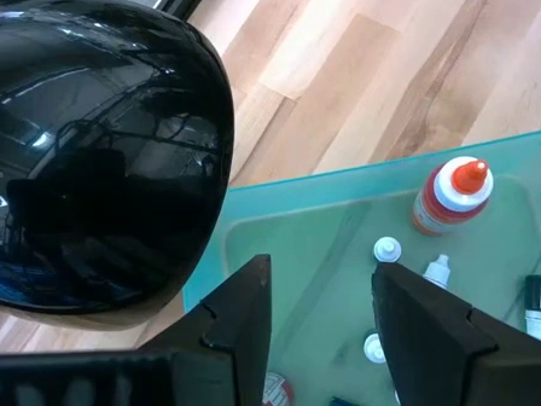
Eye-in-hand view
If you push the white cap at 388,249 toward the centre of the photo, on which side of it are you, left or right?
Answer:
right
If you stood opposite the camera facing the lens, which side is the white cap at 388,249 on, left or right?
Answer:
left
In the camera's view, would moving the gripper a little to the right bring it sideways nearer to the small bottle at 452,197?
Answer:
yes
